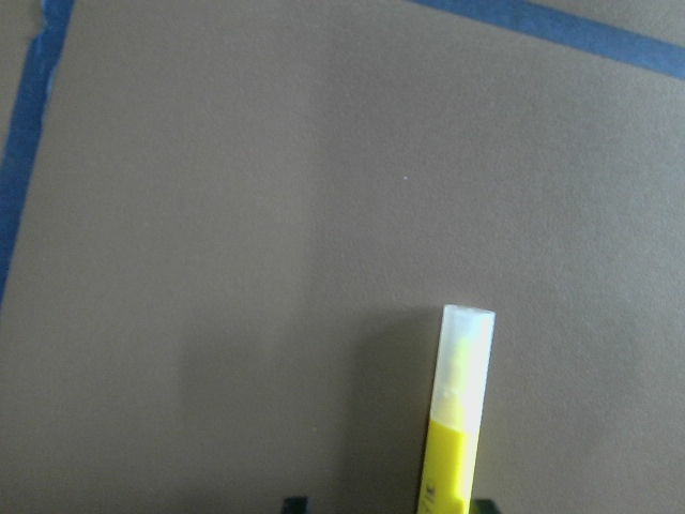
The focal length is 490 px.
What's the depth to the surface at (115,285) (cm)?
Approximately 15 cm
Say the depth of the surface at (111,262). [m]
Approximately 0.15 m
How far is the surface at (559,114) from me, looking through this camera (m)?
Approximately 0.16 m
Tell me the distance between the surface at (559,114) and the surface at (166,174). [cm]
Approximately 13 cm
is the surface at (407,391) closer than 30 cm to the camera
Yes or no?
Yes
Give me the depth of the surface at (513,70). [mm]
Approximately 160 mm
